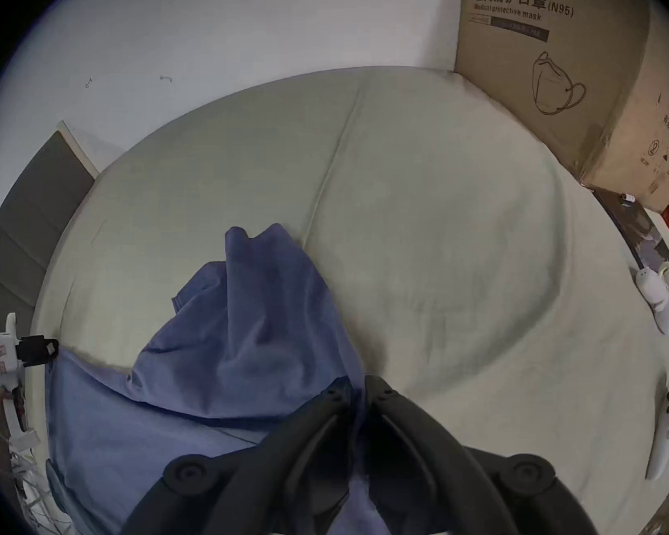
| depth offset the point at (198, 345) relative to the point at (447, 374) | 3.1 cm |
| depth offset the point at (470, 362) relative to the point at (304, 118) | -20.3 cm |
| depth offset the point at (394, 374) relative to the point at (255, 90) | -37.8 cm |
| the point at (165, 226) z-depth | 24.8 cm |
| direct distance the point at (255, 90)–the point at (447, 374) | 74.4 cm |
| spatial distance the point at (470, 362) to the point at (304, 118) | 39.2 cm |
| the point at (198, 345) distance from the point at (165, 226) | 18.3 cm |
